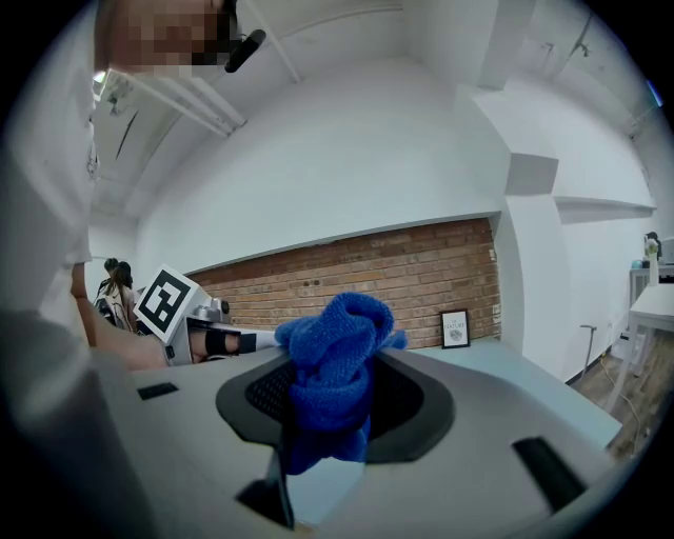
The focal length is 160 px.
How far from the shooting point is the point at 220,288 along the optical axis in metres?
1.21

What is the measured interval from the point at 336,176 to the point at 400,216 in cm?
41.3

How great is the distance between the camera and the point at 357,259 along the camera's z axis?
2.941 ft

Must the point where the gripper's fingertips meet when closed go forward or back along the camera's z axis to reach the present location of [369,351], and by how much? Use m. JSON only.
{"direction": "back", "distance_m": 0.022}

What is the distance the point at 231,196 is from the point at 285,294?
0.88 meters

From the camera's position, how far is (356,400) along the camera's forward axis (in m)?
0.07

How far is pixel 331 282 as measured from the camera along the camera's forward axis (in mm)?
933

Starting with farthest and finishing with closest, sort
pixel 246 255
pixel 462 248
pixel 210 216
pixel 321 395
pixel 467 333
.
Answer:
1. pixel 210 216
2. pixel 246 255
3. pixel 462 248
4. pixel 467 333
5. pixel 321 395

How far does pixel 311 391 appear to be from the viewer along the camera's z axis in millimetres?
73

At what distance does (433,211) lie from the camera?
668 millimetres

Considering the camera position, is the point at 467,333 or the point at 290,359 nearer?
the point at 290,359

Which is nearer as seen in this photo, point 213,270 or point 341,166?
point 341,166

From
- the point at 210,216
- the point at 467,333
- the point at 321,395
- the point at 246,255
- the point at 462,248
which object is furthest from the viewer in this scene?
the point at 210,216

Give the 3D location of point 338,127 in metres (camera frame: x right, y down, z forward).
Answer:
(0.006, -0.894, 0.819)

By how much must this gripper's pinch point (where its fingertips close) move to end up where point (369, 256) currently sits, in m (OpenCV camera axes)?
(0.183, -0.121, 0.772)

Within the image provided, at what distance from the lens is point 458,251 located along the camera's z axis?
2.436 ft

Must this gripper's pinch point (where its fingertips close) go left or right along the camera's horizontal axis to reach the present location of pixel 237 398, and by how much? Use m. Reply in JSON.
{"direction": "left", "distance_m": 0.030}

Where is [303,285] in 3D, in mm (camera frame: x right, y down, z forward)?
(-212, 109, 982)

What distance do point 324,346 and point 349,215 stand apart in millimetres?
768

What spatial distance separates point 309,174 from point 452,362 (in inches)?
48.31

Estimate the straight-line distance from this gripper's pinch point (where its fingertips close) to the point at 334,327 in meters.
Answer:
0.04

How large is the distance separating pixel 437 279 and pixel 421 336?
0.32 meters

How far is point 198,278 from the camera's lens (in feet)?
4.35

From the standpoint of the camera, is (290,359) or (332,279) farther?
(332,279)

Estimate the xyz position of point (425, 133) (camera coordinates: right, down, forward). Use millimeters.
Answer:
(502, -770, 673)

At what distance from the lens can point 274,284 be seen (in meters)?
1.04

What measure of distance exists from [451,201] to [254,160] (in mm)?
1331
